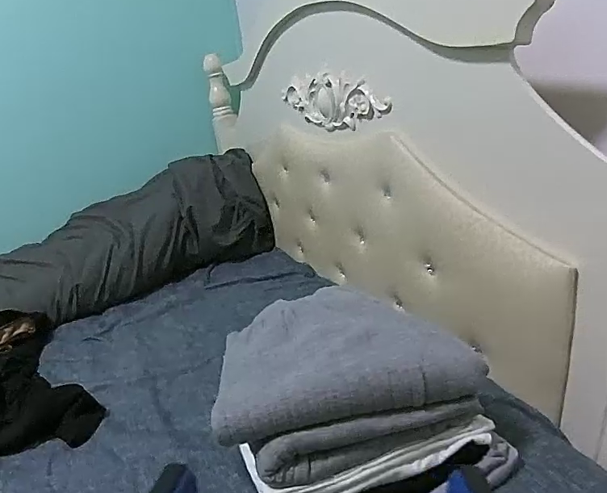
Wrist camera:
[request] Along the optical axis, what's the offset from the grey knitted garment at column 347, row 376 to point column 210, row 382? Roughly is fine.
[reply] about 0.40 metres
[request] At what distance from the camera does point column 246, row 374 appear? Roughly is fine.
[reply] about 0.48 metres
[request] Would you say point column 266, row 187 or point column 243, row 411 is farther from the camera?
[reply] point column 266, row 187
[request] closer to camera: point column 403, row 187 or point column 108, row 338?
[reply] point column 403, row 187
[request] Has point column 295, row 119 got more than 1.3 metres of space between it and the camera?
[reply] no
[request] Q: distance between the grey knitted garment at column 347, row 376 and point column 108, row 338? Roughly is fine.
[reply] about 0.82 metres
